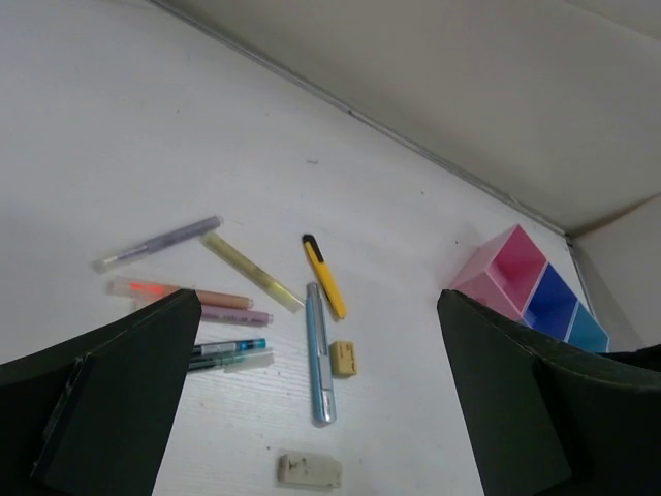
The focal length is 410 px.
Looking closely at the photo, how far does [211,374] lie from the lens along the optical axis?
1.097 feet

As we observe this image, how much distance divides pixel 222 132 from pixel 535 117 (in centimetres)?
51.3

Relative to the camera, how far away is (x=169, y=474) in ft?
0.939

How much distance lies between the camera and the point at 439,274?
567 mm

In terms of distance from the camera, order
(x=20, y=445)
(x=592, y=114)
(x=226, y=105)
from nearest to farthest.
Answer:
1. (x=20, y=445)
2. (x=226, y=105)
3. (x=592, y=114)

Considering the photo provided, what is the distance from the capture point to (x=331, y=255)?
470mm

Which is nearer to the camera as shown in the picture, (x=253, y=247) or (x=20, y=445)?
(x=20, y=445)

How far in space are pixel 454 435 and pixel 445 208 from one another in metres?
0.350

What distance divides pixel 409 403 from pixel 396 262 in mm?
176

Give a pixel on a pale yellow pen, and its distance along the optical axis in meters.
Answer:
[250, 271], 0.393 meters

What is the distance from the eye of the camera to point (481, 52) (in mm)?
576

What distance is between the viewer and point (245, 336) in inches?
14.42

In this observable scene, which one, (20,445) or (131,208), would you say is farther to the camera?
(131,208)

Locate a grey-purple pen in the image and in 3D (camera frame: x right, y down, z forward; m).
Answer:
(160,243), at (-0.152, -0.009, 0.355)

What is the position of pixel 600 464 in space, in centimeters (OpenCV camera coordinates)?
(4.3, 3.4, 6.4)

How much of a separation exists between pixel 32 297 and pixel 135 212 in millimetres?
108

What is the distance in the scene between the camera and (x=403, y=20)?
54.4 cm

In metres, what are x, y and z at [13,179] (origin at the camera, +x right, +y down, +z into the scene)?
(-0.255, -0.060, 0.320)

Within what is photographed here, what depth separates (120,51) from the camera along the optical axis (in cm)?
43.9
